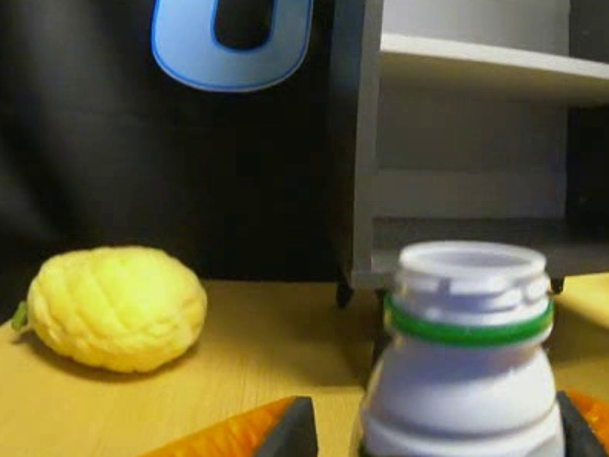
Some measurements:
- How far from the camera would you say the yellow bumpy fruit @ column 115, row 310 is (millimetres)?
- Close to 435 millimeters.
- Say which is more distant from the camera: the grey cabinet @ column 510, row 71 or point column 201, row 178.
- That would be point column 201, row 178.
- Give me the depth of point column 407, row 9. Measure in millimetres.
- About 614 millimeters.
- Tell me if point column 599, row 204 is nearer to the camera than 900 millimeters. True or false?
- True
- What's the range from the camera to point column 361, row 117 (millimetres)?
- It's roughly 365 millimeters from the lens.
